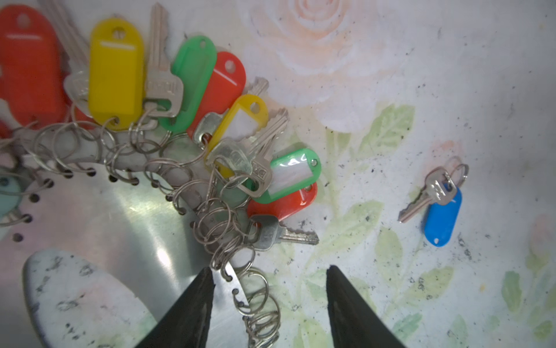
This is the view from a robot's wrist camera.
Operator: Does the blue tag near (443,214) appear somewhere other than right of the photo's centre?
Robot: no
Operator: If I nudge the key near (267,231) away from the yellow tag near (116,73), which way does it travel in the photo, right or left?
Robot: right
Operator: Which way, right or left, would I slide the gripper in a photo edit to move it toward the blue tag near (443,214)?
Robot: right
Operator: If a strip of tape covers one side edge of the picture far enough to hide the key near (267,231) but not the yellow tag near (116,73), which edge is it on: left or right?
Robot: right
